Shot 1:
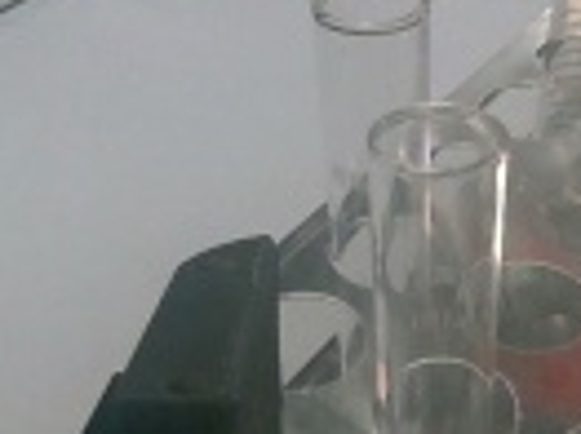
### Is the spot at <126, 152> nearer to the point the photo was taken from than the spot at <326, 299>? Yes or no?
No

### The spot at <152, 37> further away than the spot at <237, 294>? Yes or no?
Yes

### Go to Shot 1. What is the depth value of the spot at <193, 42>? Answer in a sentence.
It's about 35.3 centimeters away.

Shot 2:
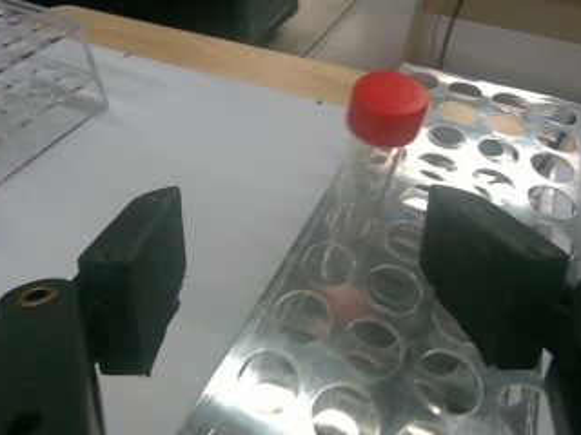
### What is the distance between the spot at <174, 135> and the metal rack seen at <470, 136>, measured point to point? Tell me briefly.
20.9 centimeters

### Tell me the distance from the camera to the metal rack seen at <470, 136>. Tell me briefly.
19.4 centimeters from the camera.

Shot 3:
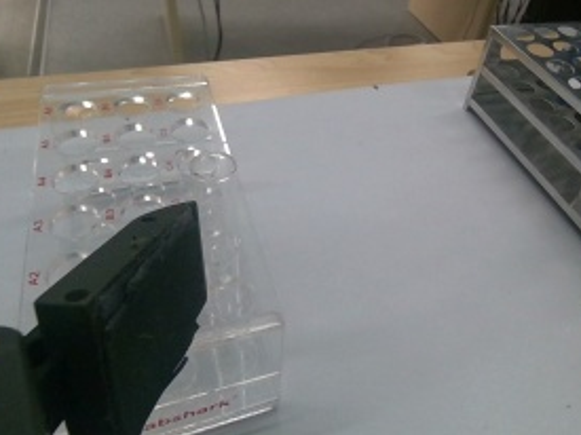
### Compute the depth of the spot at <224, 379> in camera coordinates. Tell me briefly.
Maybe 17.2 centimeters.

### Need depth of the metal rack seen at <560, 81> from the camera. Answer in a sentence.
It's roughly 27.9 centimeters from the lens.

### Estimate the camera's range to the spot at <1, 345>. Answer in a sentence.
It's 6.6 centimeters away.

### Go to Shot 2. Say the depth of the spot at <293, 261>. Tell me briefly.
Around 14.3 centimeters.

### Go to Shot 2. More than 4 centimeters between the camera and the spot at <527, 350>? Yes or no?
Yes

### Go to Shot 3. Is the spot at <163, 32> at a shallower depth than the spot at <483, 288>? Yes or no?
No

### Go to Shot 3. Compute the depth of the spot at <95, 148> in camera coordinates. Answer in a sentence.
Its depth is about 21.2 centimeters.

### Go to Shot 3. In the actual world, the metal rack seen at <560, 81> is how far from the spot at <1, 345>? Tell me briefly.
32.0 centimeters or so.

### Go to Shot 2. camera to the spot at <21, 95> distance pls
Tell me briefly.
Roughly 27.5 centimeters from the viewpoint.

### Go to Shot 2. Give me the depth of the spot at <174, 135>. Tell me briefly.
Estimated at 30.2 centimeters.

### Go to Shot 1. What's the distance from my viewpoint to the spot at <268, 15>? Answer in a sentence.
That's 36.6 centimeters.

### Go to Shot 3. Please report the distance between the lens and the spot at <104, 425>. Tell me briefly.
About 6.9 centimeters.

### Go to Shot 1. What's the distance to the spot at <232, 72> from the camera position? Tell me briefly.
Maybe 33.6 centimeters.

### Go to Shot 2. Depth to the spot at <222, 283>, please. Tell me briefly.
Roughly 21.9 centimeters from the viewpoint.

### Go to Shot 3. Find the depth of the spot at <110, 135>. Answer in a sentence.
The spot at <110, 135> sits about 21.8 centimeters away.

